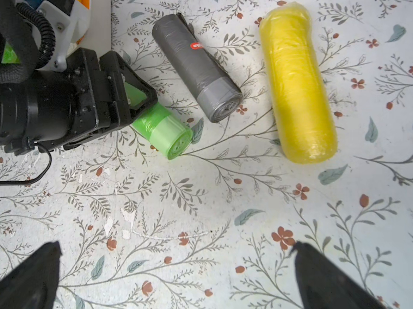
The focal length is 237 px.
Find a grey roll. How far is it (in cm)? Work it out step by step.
Location: (195, 68)
Edge pixels: (179, 76), (211, 55)
Apparent size = sqrt((211 - 179)**2 + (76 - 55)**2) = 38 px
Physical size ~ 4.4 cm
Depth = focal length * physical size / apparent size = 237 * 4.4 / 38 = 27.4 cm
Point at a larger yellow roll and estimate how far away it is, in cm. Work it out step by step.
Location: (298, 86)
Edge pixels: (279, 7), (314, 163)
Apparent size = sqrt((314 - 279)**2 + (163 - 7)**2) = 160 px
Physical size ~ 16.5 cm
Depth = focal length * physical size / apparent size = 237 * 16.5 / 160 = 24.4 cm
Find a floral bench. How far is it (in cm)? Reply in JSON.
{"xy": [217, 207], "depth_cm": 25.5}
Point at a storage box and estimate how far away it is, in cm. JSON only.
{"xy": [100, 7], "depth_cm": 33.6}
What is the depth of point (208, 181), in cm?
26.6
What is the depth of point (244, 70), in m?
0.306
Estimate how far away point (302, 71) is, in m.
0.239
